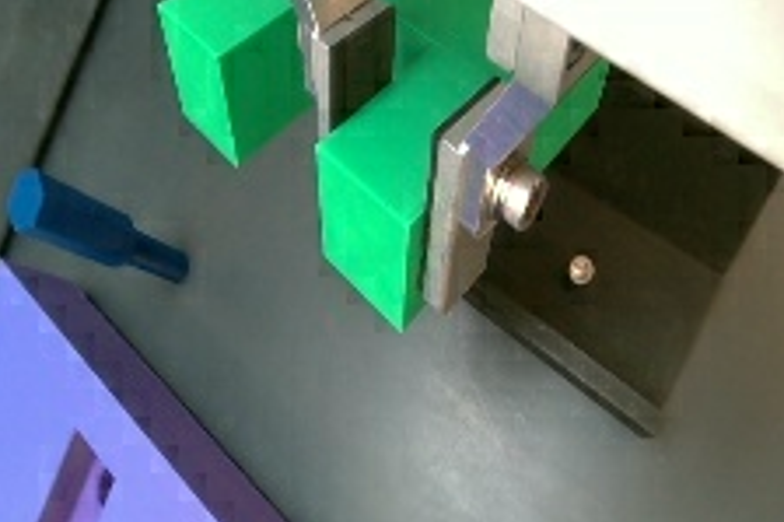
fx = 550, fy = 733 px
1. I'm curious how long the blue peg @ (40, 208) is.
Maybe 10 cm.
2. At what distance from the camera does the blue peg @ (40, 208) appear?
Around 24 cm.
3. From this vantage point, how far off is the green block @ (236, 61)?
The green block @ (236, 61) sits about 17 cm away.
